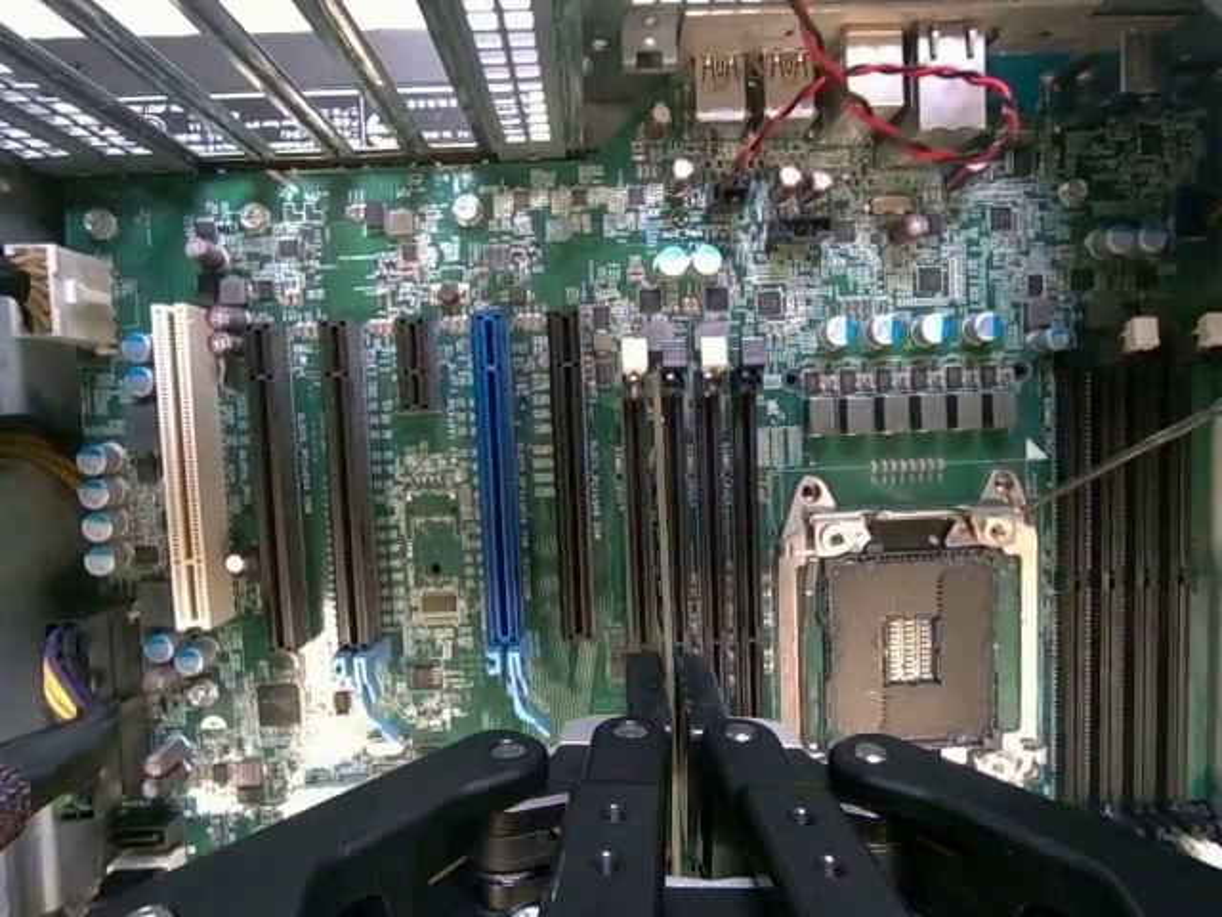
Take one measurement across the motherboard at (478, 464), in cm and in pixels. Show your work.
Actual span ≈ 27.2 cm
Endpoints: (106, 491), (1062, 422)
Span in pixels = √((1062 − 106)² + (491 − 422)²) = 958 px
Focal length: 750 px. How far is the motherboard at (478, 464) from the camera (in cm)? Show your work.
Distance = focal length × actual span ÷ span in pixels = 750 × 27.2 ÷ 958 = 21.3 cm
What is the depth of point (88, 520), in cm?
20.1
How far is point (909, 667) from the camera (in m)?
0.219
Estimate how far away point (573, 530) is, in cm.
20.8
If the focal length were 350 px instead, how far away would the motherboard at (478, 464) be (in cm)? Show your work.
Distance = focal length × actual span ÷ span in pixels = 350 × 27.2 ÷ 958 = 9.9 cm
